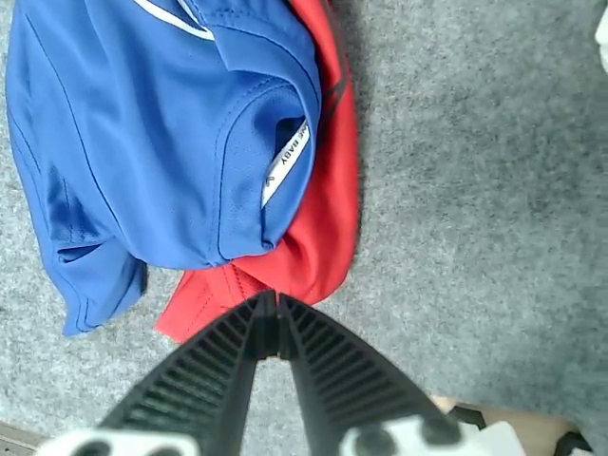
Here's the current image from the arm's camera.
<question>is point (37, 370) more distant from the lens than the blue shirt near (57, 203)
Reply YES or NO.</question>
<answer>YES</answer>
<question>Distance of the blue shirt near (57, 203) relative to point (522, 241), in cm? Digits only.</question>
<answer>24.3</answer>
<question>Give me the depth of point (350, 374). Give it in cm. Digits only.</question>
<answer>9.3</answer>
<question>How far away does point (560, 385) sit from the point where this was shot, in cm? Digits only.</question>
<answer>21.2</answer>
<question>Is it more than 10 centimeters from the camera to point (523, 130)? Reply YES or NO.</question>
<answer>YES</answer>
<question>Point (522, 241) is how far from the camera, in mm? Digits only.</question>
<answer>209</answer>
